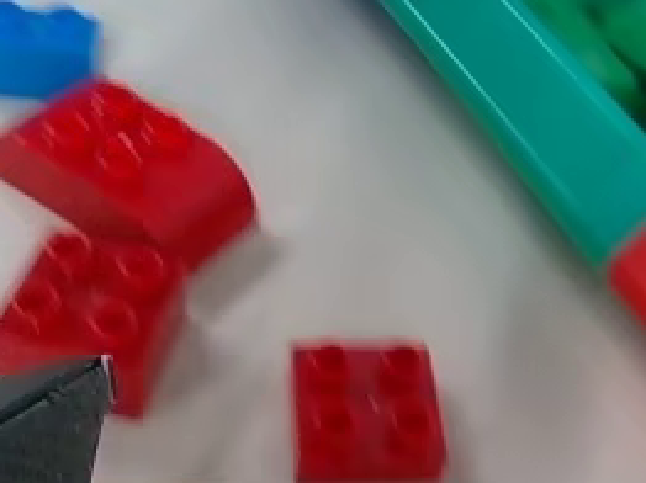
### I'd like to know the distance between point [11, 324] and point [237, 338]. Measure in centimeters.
I get 5.4 cm.

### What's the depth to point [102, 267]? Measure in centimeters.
The depth is 20.8 cm.

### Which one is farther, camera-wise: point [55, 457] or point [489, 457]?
Point [489, 457] is more distant.

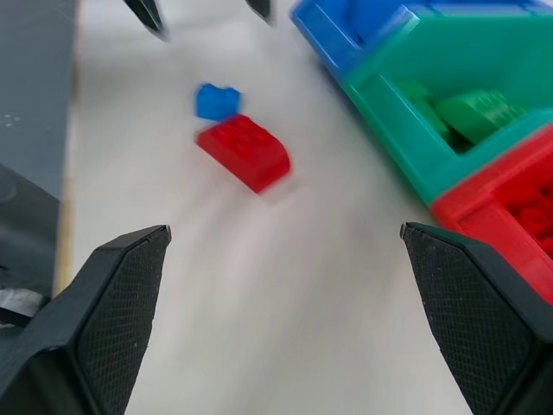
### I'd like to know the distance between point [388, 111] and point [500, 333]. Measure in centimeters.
I get 18.7 cm.

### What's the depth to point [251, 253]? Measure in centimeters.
The depth is 19.7 cm.

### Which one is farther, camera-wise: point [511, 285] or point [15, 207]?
Point [15, 207] is more distant.

